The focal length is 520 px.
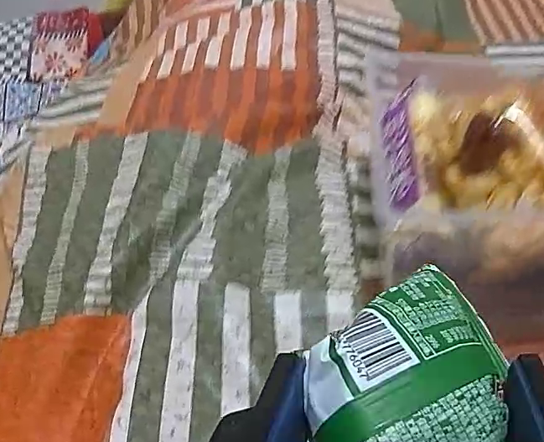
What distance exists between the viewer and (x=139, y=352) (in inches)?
8.49

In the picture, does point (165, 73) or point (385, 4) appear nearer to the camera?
point (165, 73)

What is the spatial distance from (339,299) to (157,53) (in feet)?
1.237

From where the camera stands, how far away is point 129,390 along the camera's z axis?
0.656 feet

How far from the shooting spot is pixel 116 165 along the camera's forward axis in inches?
11.86

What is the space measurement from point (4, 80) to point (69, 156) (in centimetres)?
61.6

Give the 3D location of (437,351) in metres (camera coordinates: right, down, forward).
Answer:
(0.035, 0.028, 0.104)

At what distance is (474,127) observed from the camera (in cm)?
19.7

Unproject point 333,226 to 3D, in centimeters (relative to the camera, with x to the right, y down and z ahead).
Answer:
(3.2, 0.3, 26.8)

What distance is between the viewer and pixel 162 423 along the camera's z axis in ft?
0.626

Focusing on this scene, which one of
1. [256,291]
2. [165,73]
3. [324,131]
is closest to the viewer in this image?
[256,291]

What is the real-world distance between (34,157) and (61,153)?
0.020 meters

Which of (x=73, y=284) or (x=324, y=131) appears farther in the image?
(x=324, y=131)

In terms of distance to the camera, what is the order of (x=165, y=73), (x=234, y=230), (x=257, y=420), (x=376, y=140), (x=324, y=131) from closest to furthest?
1. (x=257, y=420)
2. (x=376, y=140)
3. (x=234, y=230)
4. (x=324, y=131)
5. (x=165, y=73)

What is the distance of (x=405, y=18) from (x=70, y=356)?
50.5cm

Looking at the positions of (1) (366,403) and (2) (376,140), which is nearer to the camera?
(1) (366,403)

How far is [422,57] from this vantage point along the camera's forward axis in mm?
281

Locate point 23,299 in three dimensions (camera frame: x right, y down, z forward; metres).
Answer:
(-0.142, 0.041, 0.264)

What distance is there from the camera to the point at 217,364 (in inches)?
8.34

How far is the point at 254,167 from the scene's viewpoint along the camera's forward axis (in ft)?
0.967

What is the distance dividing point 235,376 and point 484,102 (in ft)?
0.508

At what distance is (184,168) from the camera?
29.1 centimetres

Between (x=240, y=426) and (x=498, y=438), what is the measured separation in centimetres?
5.5
